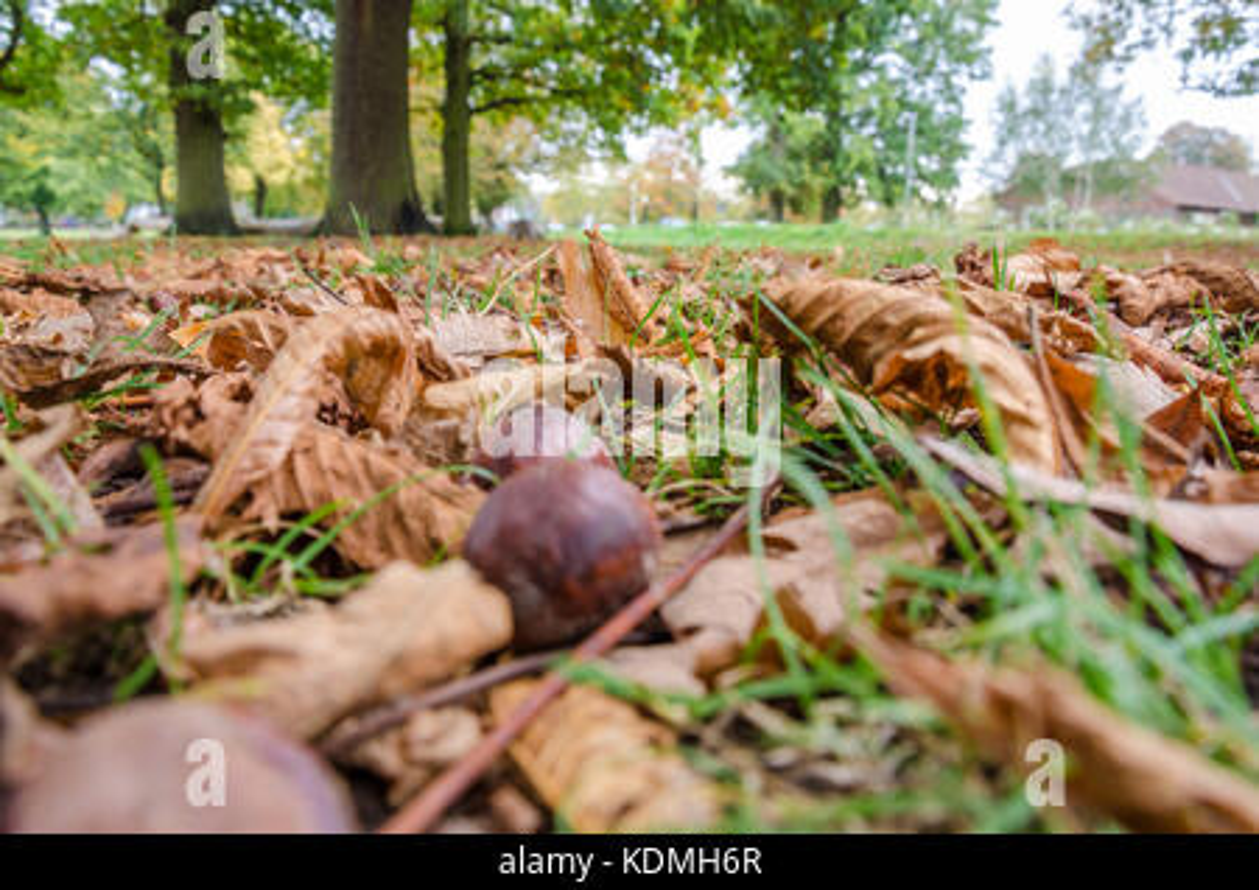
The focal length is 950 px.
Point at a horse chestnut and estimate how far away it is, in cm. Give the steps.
Location: (180, 779)
Endpoints: (23, 787), (339, 782)
Span in the image = sqrt((339 - 23)^2 + (787 - 782)^2) = 316 px
Actual span ≈ 3.5 cm
Distance from the camera = focal length * actual span / span in the image = 950 * 3.5 / 316 = 10.5 cm
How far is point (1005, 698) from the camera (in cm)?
11.2
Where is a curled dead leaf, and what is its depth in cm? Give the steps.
Location: (351, 647)
Endpoints: (194, 687), (510, 608)
Span in the image = sqrt((510 - 194)^2 + (687 - 608)^2) = 326 px
Actual span ≈ 4.4 cm
Distance from the camera = focal length * actual span / span in the image = 950 * 4.4 / 326 = 12.8 cm
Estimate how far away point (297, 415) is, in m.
0.191
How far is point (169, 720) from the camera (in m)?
0.106
